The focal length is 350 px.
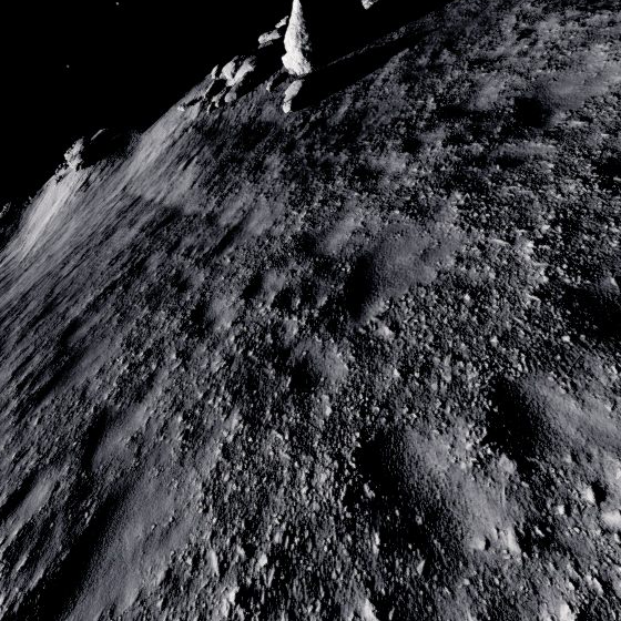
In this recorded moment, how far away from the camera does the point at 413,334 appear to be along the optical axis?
3.52 metres

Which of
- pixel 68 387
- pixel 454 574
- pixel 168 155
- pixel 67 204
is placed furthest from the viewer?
pixel 67 204

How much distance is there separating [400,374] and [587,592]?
5.99ft

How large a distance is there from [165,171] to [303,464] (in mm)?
14681

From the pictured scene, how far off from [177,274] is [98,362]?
2269mm

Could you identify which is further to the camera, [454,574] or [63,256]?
[63,256]

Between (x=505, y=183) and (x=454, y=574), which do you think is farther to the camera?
(x=505, y=183)

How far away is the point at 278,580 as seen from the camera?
247 cm

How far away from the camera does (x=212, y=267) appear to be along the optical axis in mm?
7002

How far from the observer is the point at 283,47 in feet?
55.4

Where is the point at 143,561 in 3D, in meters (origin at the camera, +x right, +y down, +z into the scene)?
(-1.45, 2.20, 3.07)

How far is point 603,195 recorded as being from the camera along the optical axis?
3.67 metres

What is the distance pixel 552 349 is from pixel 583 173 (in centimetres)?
259

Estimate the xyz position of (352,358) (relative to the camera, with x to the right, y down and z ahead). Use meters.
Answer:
(0.44, 0.51, 3.66)

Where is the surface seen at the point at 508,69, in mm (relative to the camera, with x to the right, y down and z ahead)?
(3919, -4750, 7061)

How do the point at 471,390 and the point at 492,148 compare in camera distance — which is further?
the point at 492,148

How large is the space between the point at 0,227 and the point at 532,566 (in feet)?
133

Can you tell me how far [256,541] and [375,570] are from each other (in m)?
0.99

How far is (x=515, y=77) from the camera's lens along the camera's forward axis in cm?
670

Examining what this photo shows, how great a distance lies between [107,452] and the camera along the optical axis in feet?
14.4

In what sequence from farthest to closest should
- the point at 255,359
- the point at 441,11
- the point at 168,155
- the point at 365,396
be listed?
the point at 168,155
the point at 441,11
the point at 255,359
the point at 365,396

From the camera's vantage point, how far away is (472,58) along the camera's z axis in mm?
8363

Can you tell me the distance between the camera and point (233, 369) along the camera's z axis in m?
4.42
